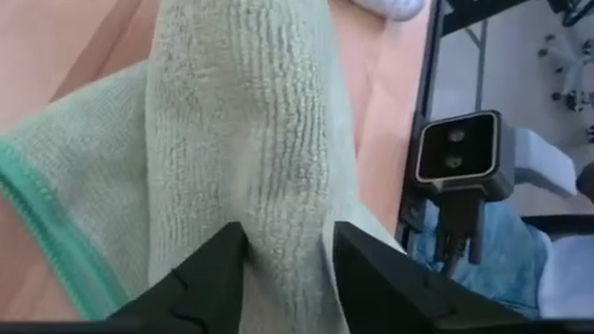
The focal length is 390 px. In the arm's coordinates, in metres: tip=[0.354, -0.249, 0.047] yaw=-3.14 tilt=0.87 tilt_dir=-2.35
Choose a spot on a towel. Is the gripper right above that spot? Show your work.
Towel: pixel (198, 143)
Going straight down, the gripper lands at: (290, 242)
Offset right in the image: about -0.020 m
Offset up in the image: about 0.029 m
Image right, in the arm's axes = (cos(yaw), sin(yaw)) = (cos(-3.14), sin(-3.14)) = (-1.000, -0.002)
Image up, in the arm's axes = (-sin(yaw), cos(yaw)) = (0.002, -1.000)
Move = offset right * image right + offset up * image up = -0.020 * (-1.000, -0.002) + 0.029 * (0.002, -1.000) = (0.020, -0.029) m
Target = tip + move = (0.354, -0.249) + (0.020, -0.029) = (0.374, -0.278) m
Distance to move = sqrt(0.020^2 + (-0.029)^2) = 0.035 m
Lined up (within 0.02 m)? 0.035 >= 0.02, so no
